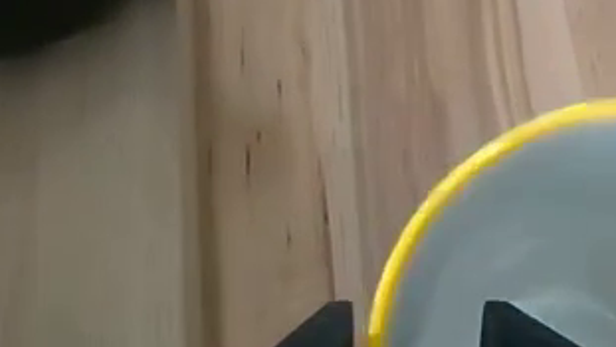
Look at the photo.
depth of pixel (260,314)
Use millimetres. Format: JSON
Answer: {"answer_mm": 203}
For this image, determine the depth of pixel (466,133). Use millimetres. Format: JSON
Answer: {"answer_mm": 208}
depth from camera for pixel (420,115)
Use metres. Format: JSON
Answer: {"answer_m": 0.213}
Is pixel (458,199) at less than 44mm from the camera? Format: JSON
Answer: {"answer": false}
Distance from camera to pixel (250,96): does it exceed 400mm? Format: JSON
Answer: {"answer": false}
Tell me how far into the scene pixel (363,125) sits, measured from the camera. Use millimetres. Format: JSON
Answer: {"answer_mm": 217}
